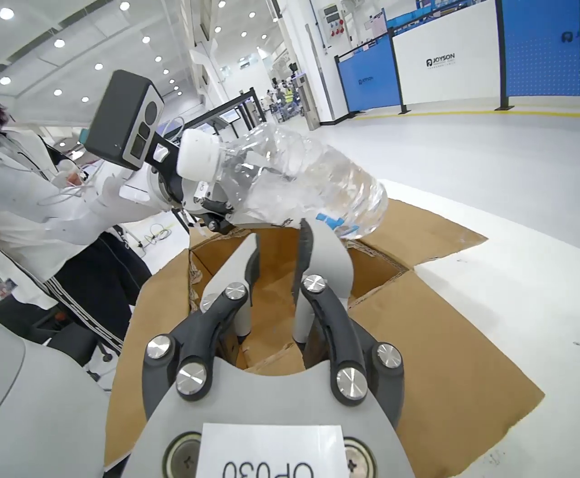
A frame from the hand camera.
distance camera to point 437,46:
2146 millimetres.
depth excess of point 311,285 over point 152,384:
30 millimetres.
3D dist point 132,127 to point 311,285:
169 millimetres.
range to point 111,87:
154 millimetres.
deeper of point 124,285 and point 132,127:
Point 124,285.
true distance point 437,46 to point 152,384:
3566 millimetres.
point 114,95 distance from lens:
155 millimetres.
